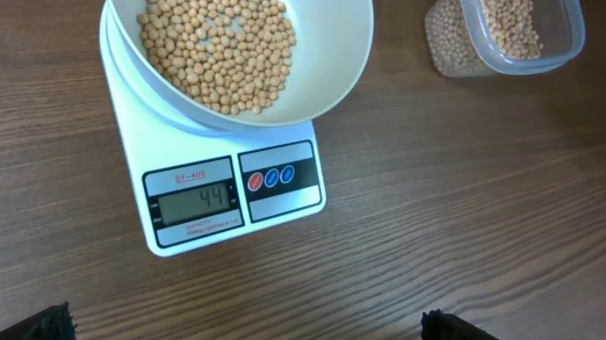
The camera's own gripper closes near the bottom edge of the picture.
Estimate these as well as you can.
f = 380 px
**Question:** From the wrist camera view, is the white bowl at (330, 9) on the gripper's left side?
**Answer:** nope

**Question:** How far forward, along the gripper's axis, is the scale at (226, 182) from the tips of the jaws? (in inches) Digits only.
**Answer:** 7.5

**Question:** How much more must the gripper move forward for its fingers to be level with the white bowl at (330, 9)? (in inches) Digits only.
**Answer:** 9.2

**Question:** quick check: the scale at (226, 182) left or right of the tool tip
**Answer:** left

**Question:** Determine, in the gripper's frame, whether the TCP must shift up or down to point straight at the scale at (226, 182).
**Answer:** down

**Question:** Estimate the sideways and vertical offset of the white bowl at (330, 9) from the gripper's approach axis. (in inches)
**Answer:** 2.1 to the right, 2.9 up

